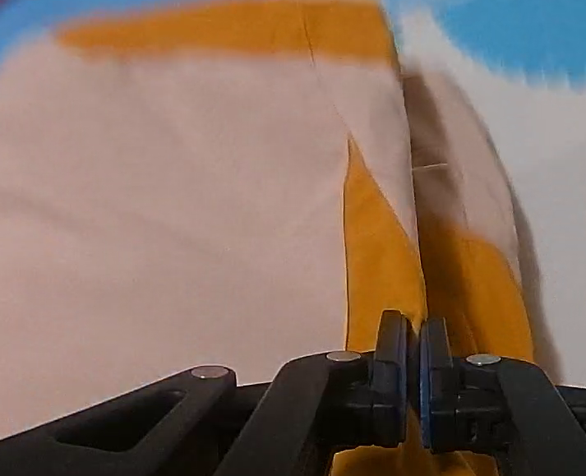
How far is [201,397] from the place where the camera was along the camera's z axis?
8.9 cm

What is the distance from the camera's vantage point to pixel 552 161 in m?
0.31

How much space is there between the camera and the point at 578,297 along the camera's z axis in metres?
0.26

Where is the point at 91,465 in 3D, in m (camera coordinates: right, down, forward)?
(-0.025, 0.027, 0.067)

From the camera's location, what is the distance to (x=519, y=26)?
0.38 meters

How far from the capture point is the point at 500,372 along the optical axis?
9.4 cm

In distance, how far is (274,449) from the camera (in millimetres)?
73

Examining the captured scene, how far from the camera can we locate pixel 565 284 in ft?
0.87

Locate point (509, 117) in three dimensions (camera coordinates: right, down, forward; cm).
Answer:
(12.4, -6.9, 33.7)

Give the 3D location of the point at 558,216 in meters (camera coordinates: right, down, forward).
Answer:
(0.132, -0.010, 0.288)

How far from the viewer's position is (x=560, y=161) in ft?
1.00

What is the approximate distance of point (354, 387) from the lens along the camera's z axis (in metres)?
0.10
